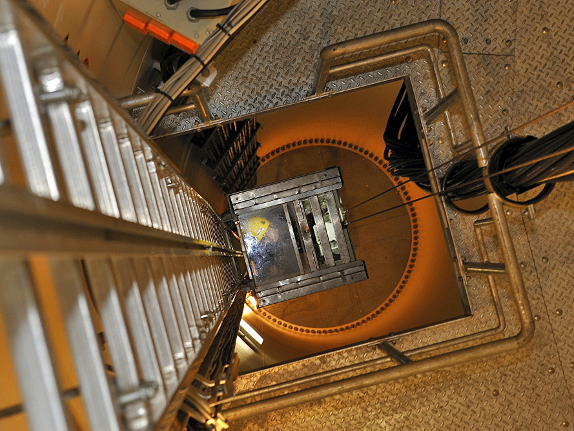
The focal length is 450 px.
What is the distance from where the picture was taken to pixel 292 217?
13.7ft

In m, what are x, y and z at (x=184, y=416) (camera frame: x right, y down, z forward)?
(-0.35, 0.69, 1.54)

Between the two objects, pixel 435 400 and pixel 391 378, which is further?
pixel 435 400

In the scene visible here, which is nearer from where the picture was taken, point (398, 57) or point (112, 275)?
point (112, 275)

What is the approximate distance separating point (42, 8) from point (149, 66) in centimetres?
125

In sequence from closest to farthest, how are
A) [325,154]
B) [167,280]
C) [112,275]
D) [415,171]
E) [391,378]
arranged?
[112,275], [167,280], [391,378], [415,171], [325,154]

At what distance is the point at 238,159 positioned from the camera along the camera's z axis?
4.07 meters

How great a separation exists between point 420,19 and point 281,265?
233 cm

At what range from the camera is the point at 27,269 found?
74 centimetres

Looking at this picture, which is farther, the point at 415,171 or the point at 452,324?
the point at 415,171

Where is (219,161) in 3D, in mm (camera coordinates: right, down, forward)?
(-563, -456, 3764)

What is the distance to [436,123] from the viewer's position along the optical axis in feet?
10.5

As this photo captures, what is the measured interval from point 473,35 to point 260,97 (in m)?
1.52

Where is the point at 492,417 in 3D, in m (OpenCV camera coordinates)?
(1.37, 1.35, 2.97)

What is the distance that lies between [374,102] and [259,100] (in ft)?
4.51

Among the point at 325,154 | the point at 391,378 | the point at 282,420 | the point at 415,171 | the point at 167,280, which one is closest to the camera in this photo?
the point at 167,280

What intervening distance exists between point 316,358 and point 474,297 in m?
1.18

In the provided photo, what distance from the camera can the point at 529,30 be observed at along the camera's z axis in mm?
3028

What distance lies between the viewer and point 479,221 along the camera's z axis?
10.0ft

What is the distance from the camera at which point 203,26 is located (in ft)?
7.52

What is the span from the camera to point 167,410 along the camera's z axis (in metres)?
1.12

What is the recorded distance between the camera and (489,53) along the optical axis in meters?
3.06

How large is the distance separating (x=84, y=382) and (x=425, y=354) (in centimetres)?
256
